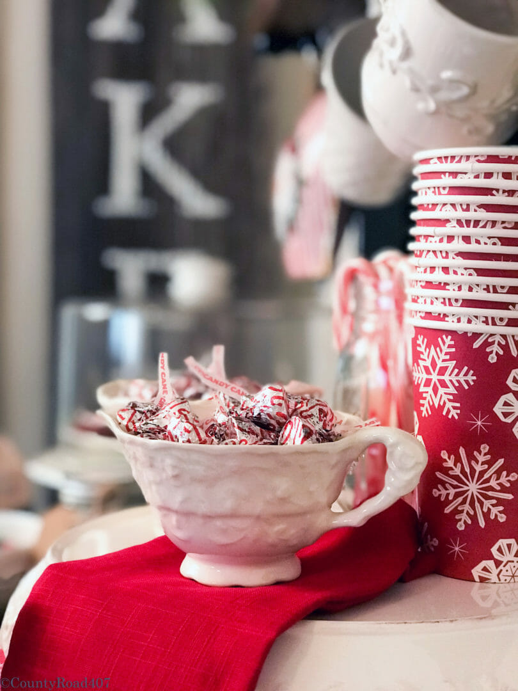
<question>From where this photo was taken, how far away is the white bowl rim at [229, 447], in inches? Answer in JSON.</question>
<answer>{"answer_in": 18.8}</answer>
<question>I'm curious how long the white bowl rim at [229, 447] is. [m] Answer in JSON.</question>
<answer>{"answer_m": 0.103}</answer>
